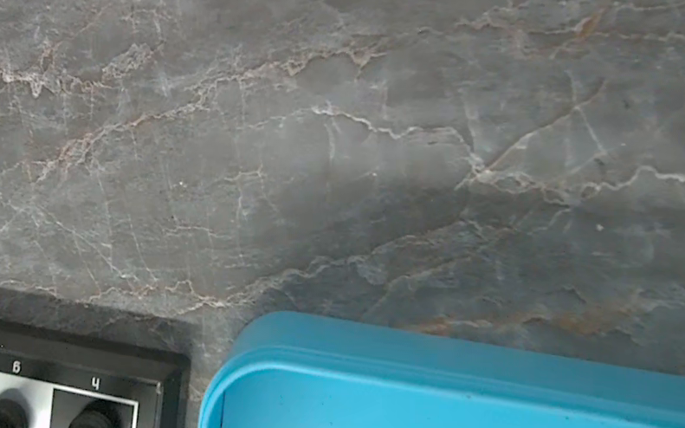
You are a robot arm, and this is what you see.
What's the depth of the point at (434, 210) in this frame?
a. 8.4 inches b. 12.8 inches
a.
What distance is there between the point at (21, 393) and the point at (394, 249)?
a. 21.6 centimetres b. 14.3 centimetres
b.
